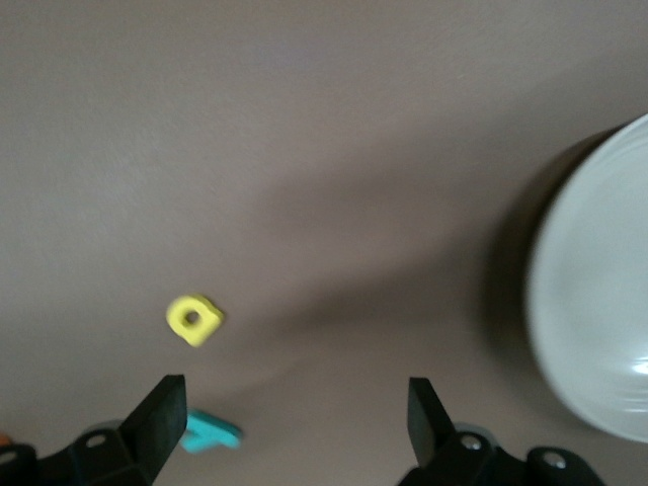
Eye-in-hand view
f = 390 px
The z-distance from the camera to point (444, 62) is 0.209 meters.
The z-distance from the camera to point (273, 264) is 0.226 meters.
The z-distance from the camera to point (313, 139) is 0.214 meters.
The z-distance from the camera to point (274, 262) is 0.225 meters.
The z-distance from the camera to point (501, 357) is 0.241 meters.
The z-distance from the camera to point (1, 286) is 0.221 meters.
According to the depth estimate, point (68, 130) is 0.208 meters from the camera.
